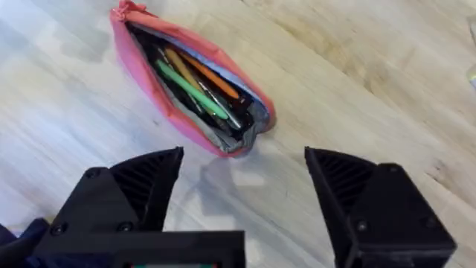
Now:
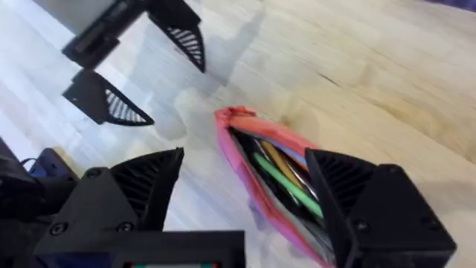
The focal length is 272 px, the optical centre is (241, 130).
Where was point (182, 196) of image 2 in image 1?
[77, 115]
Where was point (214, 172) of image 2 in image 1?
[115, 88]
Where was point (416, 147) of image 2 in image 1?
[307, 62]
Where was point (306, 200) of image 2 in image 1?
[210, 105]
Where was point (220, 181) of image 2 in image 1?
[122, 97]
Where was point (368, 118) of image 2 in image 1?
[270, 36]
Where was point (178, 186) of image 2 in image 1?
[71, 104]
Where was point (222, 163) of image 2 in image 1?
[123, 78]
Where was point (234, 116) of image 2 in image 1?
[132, 11]
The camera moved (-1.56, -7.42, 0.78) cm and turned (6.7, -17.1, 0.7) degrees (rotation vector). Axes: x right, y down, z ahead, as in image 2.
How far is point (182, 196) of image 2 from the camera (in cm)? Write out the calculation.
Same point in image 1: (77, 115)
Lens distortion: small
Without the rotation = (77, 115) rotated by (-6.7, 17.1, -0.7) degrees = (173, 148)
Disparity in y = 148 − 196 = -48 px
Pixels from centre = 148 − 130 = 18 px
Depth = (focal length × move down − pixels from centre × move ahead) ÷ disparity = (272 × (-7.42) − 18 × 0.78) ÷ (-48) = (-2018.24 − 14.04) ÷ (-48) = -2032.28 ÷ (-48) = 42.3 cm
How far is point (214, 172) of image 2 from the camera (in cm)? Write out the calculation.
Same point in image 1: (115, 88)
Lens distortion: small
Without the rotation = (115, 88) rotated by (-6.7, 17.1, -0.7) degrees = (205, 123)
Disparity in y = 123 − 172 = -49 px
Pixels from centre = 123 − 130 = -7 px
Depth = (focal length × move down − pixels from centre × move ahead) ÷ disparity = (272 × (-7.42) − (-7) × 0.78) ÷ (-49) = (-2018.24 − (-5.46)) ÷ (-49) = -2012.78 ÷ (-49) = 41.1 cm
